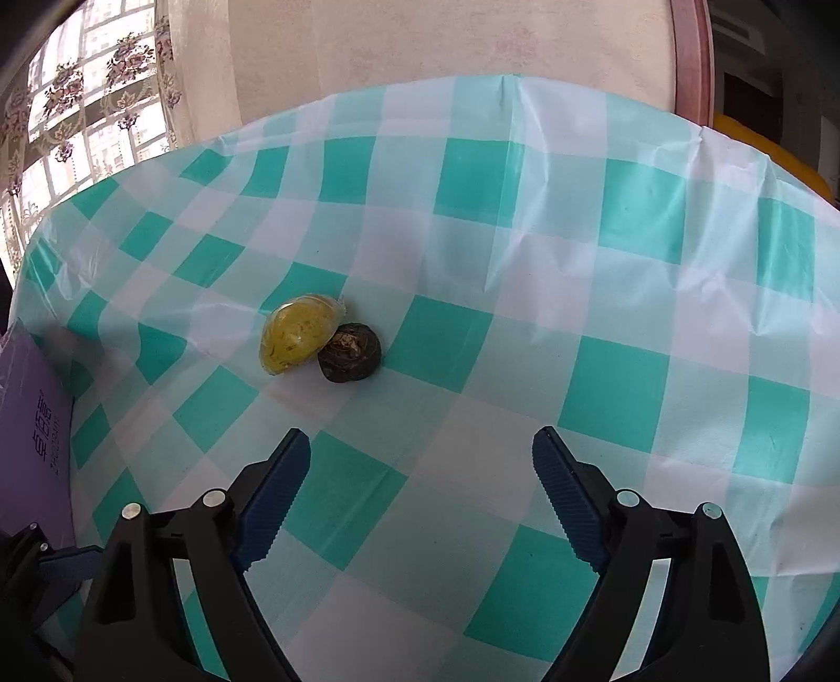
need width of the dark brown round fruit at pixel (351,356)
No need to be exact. roughly 3 cm
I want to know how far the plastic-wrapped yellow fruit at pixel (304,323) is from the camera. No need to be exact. roughly 18 cm
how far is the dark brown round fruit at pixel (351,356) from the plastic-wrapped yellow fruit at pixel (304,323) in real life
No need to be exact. roughly 3 cm
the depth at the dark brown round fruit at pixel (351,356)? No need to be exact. roughly 18 cm
